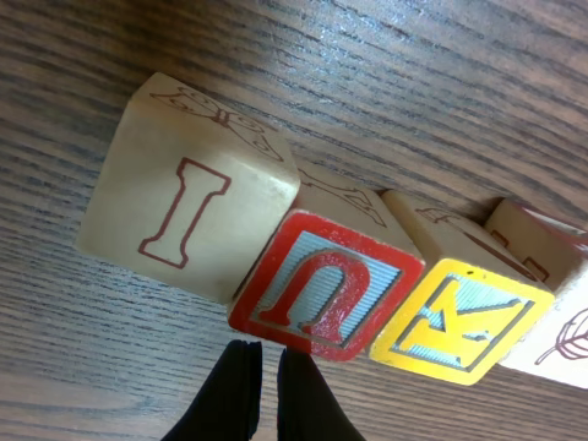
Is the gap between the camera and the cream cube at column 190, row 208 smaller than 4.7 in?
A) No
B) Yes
B
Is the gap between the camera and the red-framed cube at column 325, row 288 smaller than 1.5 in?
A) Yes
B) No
B
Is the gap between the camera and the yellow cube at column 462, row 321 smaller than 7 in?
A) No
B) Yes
B
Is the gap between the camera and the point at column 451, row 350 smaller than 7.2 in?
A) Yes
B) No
A
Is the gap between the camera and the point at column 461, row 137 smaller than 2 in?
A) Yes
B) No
B
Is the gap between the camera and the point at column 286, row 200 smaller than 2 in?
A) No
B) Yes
A
